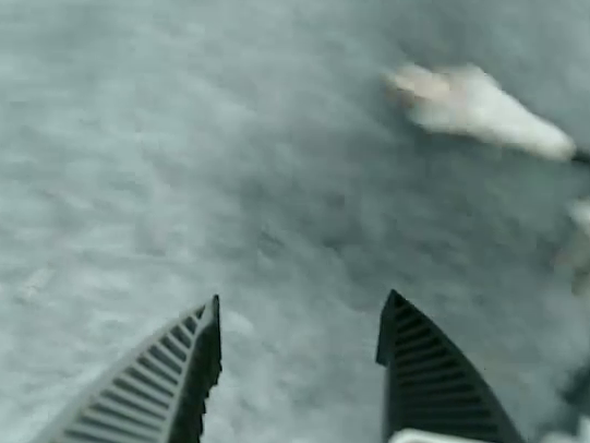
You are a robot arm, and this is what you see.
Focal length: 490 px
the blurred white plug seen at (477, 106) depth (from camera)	12.3 centimetres.
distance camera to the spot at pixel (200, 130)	13.7 centimetres.
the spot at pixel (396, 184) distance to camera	14.2 centimetres.
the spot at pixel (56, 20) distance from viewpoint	13.2 centimetres.
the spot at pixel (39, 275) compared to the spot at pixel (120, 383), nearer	The spot at pixel (120, 383).
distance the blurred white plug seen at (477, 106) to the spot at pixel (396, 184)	3.0 centimetres.
